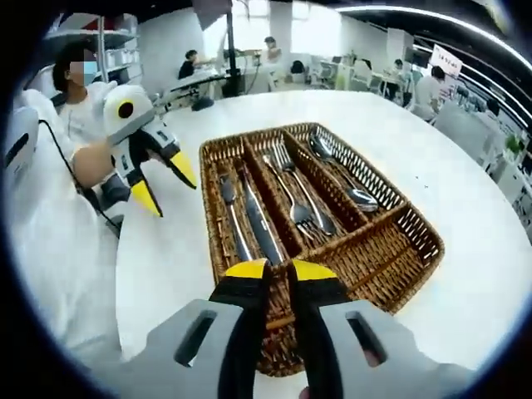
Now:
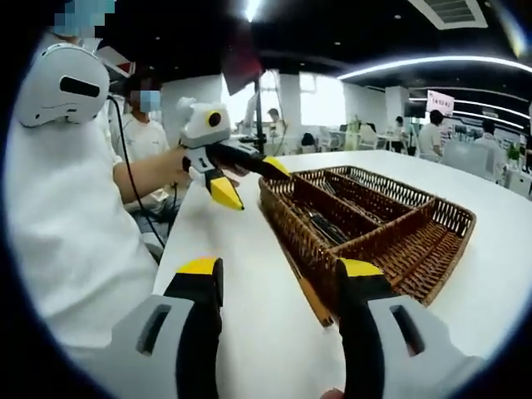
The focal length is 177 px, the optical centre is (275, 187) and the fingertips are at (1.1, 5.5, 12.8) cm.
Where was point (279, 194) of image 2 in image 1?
[226, 161]
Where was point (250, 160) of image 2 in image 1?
[163, 157]
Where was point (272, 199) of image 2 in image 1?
[209, 177]
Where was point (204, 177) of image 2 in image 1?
[126, 182]
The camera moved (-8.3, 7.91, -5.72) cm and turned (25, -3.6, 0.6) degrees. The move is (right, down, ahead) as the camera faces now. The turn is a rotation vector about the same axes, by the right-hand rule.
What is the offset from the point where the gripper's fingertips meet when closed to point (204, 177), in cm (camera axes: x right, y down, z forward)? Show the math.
Same point in image 1: (126, 182)
Lens distortion: large, but it has little effect on this depth
Corrected for the turn = (126, 182) rotated by (-25, 3.6, -0.6) degrees = (133, 263)
Parallax in y = 263 − 177 = 86 px
Pixels from centre = 263 − 187 = 76 px
Depth = (focal length × move down − pixels from centre × move ahead) ÷ parallax = (177 × 7.91 − 76 × (-5.72)) ÷ 86 = (1400.07 − (-434.72)) ÷ 86 = 1834.79 ÷ 86 = 21.3 cm
Right of the camera ≈ -9.2 cm
Down from the camera ≈ -1.2 cm
Offset = (right, down, depth) − fingertips = (-9.2, -1.2, 21.3) − (1.1, 5.5, 12.8) = (-10.3, -6.7, 8.5) cm
Would the fingertips close on that exact spot? no
